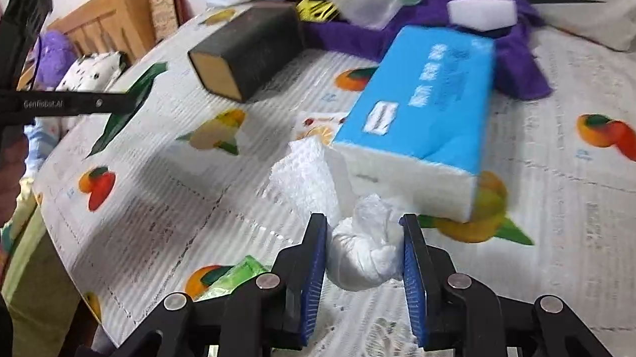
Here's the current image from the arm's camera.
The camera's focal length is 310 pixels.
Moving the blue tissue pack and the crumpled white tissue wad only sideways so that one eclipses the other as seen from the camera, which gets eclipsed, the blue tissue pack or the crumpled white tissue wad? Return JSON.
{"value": "the blue tissue pack"}

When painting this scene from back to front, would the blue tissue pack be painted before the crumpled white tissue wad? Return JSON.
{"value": "yes"}

